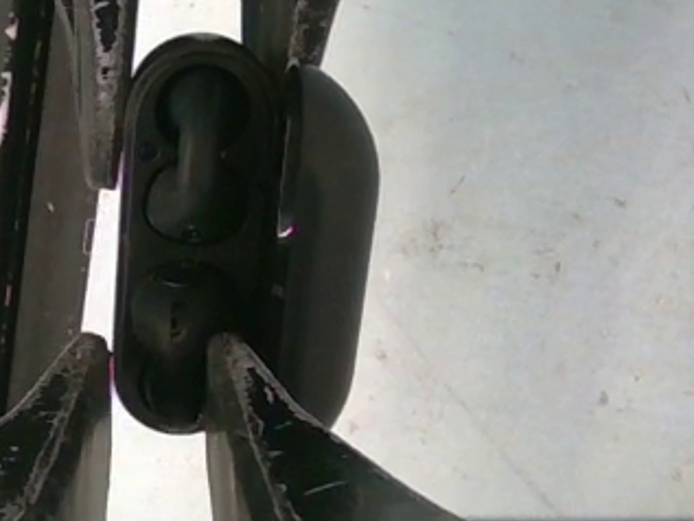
Euclidean the spot at (333,147)–the spot at (425,228) (centimetres) = 17
the spot at (467,425) depth (centimetres) = 31
the spot at (487,441) distance to camera (centimetres) = 31
